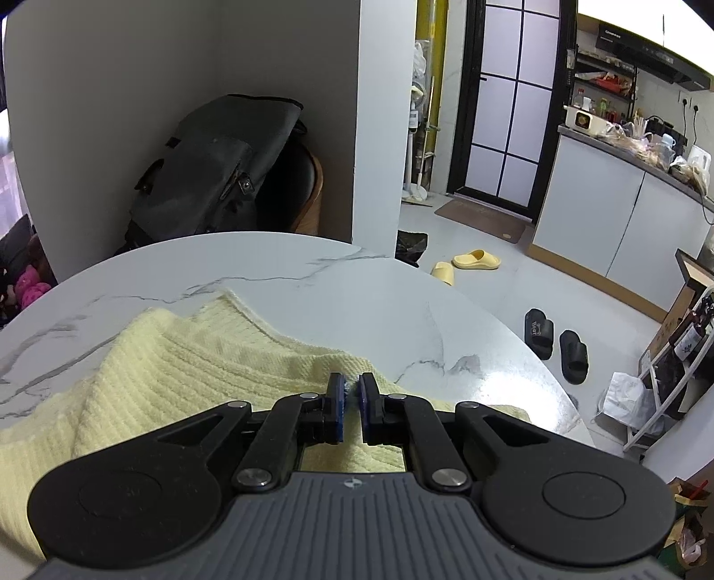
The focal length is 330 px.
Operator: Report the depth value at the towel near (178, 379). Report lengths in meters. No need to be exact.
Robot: 0.18
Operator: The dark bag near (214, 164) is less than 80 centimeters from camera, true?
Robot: Yes
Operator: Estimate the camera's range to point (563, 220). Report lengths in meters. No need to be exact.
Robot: 1.49
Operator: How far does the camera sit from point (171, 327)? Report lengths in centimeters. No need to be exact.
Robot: 22
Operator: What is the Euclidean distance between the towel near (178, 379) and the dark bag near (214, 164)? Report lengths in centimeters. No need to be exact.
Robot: 55
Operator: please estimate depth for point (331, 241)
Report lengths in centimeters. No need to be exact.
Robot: 35
